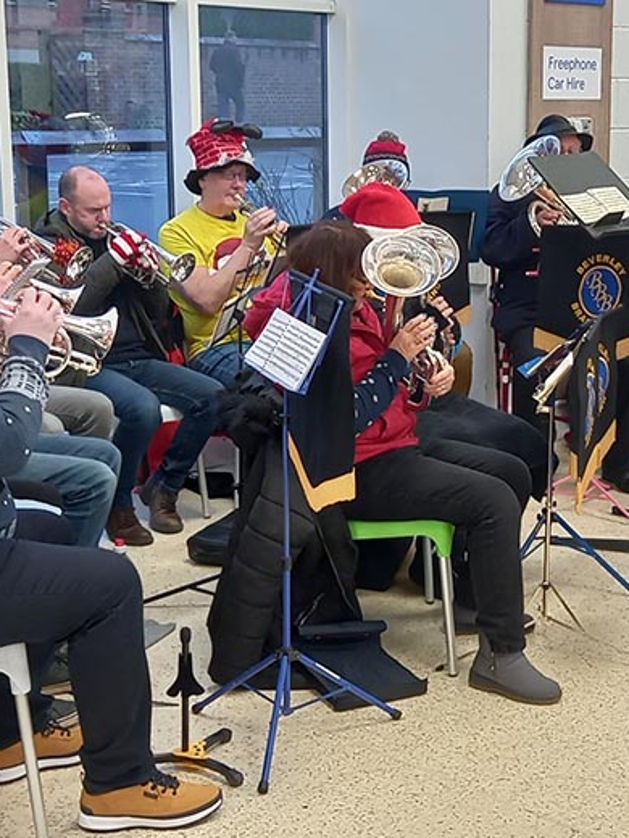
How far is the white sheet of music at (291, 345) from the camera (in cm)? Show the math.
Opposite edges: (245, 354), (306, 389)
Physical span ≈ 13.8 cm
Apparent span = √((306 - 245)² + (389 - 354)²) = 70 px
Focal length ≈ 1410 px
Distance from the camera = focal length × physical span / apparent span = 1410 × 13.8 / 70 = 278.0 cm
